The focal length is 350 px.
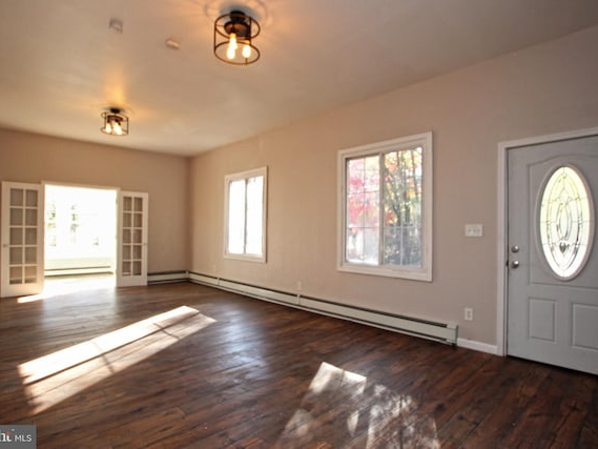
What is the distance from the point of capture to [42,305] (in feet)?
18.3

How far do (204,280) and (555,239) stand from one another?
259 inches

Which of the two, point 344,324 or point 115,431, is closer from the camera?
point 115,431

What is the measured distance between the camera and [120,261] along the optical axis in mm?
7494

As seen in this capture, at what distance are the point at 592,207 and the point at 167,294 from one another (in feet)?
20.9

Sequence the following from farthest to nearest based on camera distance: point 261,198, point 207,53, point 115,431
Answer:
point 261,198 → point 207,53 → point 115,431

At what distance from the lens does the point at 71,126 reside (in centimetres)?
601

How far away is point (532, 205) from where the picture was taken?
3.32 meters

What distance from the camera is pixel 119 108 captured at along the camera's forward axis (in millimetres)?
5098

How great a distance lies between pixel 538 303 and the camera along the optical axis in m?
3.27

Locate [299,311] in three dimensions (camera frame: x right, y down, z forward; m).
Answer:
(0.00, 1.34, 5.31)

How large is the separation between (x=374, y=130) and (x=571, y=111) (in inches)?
81.4

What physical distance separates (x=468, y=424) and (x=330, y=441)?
919 millimetres

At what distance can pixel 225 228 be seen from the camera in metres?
7.29

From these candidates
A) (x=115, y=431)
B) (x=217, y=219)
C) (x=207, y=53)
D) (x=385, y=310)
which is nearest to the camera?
(x=115, y=431)

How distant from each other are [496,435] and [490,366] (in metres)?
1.21

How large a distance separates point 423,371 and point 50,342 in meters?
3.86

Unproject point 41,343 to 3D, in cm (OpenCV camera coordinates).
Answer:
(-277, 128, 373)

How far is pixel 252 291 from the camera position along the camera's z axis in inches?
251

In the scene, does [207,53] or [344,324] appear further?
[344,324]

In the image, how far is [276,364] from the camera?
126 inches

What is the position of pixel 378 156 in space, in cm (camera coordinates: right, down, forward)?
(105, -90, 456)

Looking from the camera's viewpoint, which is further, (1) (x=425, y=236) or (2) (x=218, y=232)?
(2) (x=218, y=232)
